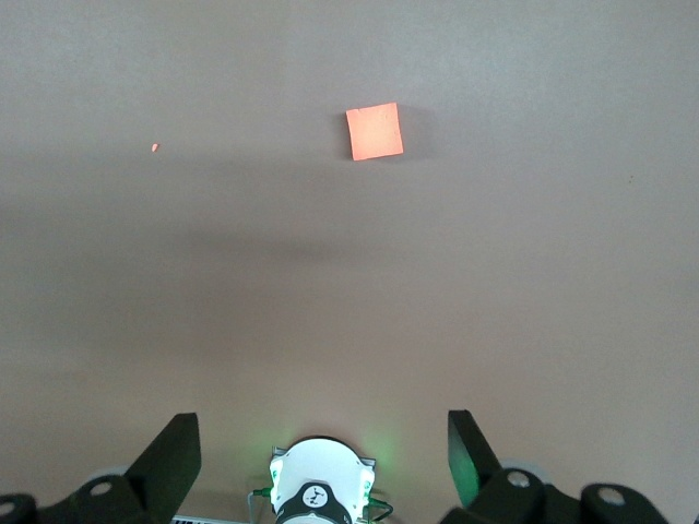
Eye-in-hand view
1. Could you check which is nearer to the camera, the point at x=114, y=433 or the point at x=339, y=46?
the point at x=339, y=46
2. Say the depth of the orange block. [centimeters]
53.7cm
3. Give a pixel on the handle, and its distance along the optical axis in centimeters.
no handle in view
